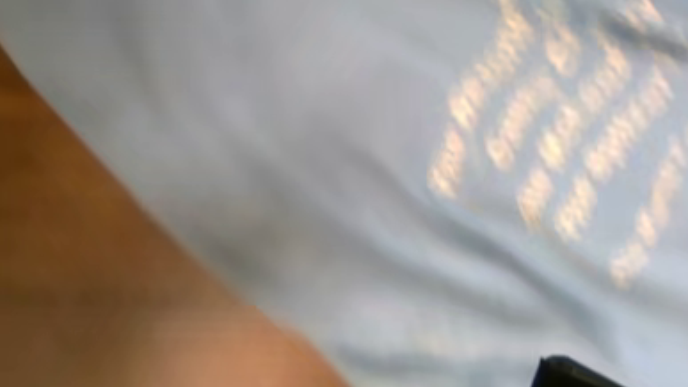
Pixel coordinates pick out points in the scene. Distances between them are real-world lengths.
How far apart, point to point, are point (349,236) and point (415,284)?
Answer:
1.4 in.
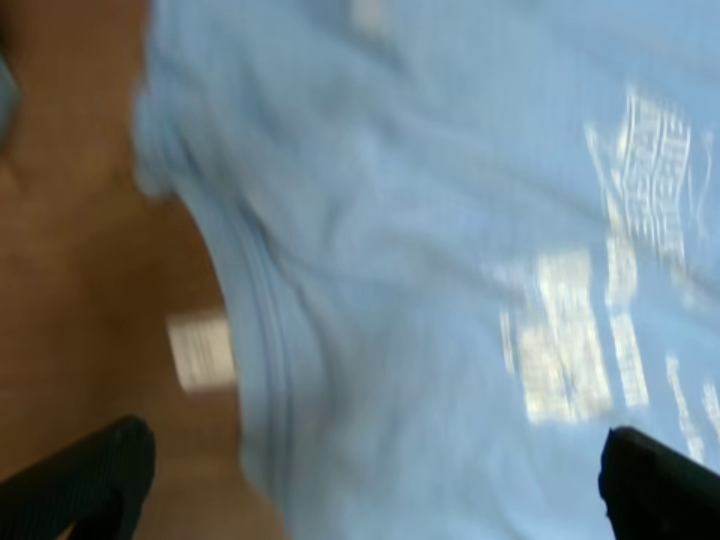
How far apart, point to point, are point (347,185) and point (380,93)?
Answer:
1.6 in.
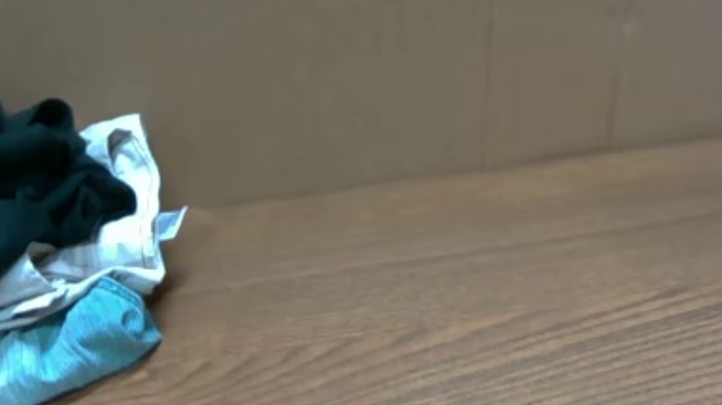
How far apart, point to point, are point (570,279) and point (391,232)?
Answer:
6.2 in.
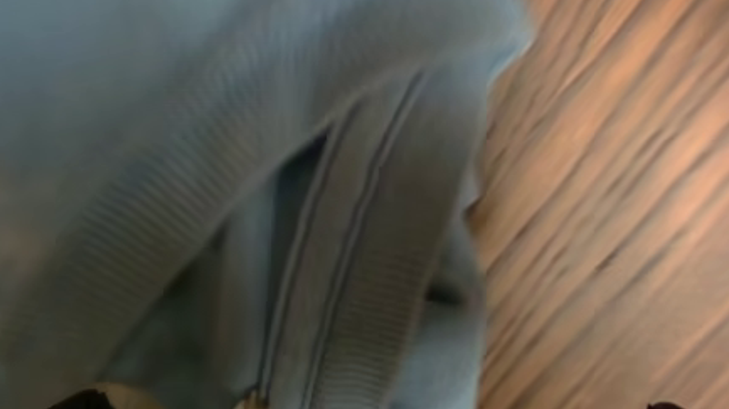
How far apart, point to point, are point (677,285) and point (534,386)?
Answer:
1.7 in.
